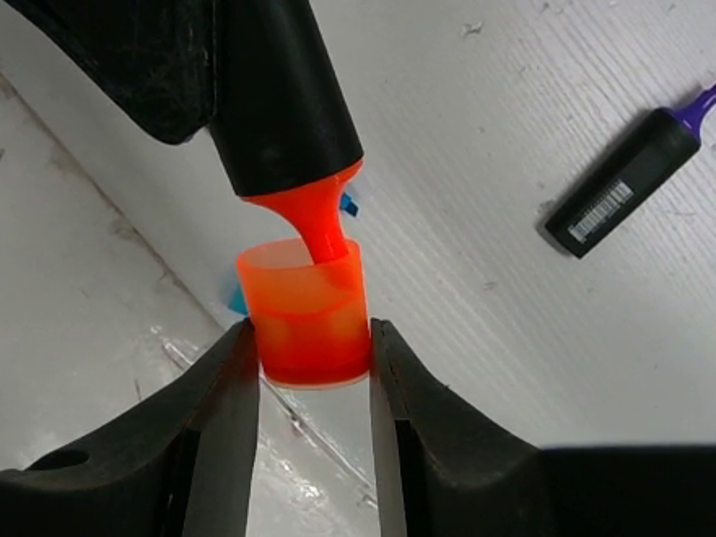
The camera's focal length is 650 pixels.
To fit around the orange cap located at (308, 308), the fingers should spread 2.5cm.
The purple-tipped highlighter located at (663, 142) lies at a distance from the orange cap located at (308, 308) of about 22.2cm.
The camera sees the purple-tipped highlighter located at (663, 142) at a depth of 28.5cm.
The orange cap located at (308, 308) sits 13.4cm from the camera.
